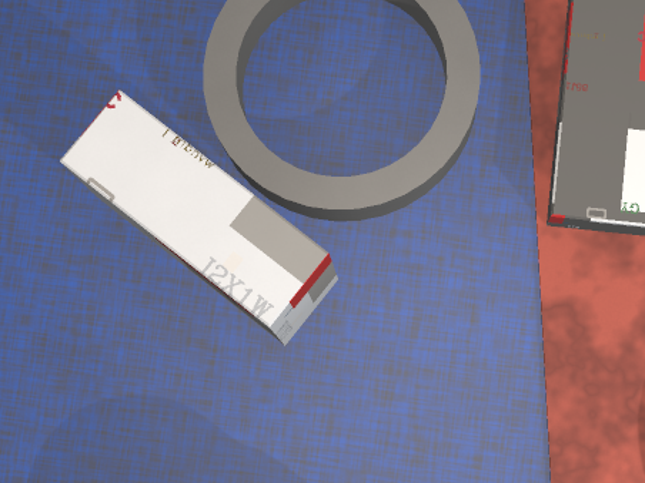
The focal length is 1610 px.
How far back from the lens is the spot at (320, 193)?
Roughly 57.1 centimetres.
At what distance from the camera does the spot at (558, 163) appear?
Roughly 56.9 centimetres.
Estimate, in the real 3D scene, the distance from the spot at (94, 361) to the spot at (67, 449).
Roughly 3.3 centimetres.
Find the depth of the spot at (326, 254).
Roughly 52.8 centimetres.
